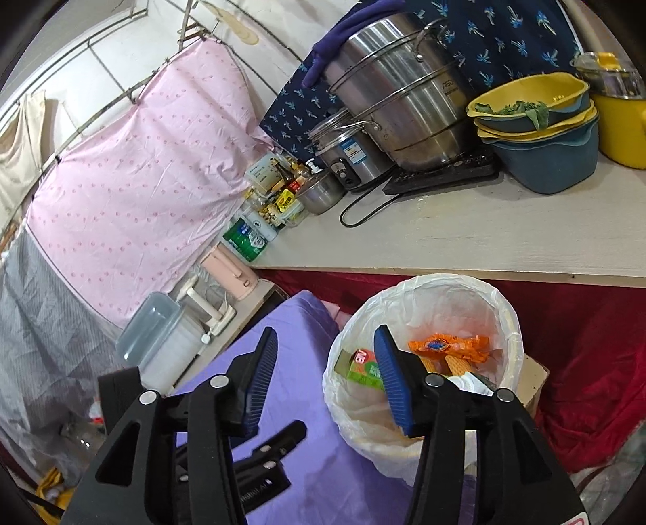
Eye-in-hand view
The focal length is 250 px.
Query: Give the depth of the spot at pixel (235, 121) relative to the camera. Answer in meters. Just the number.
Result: 1.076
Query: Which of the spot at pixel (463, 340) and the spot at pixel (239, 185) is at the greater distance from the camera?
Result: spot at pixel (239, 185)
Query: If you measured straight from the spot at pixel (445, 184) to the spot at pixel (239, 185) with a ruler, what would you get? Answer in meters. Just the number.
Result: 1.060
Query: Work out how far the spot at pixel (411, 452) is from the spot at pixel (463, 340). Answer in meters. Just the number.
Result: 0.177
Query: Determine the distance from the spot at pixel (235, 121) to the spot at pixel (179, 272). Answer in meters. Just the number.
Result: 0.816
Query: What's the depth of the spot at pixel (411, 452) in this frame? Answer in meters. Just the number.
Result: 0.180
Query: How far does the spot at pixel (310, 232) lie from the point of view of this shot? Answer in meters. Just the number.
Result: 0.844
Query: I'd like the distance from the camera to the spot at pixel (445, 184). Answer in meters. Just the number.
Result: 0.466
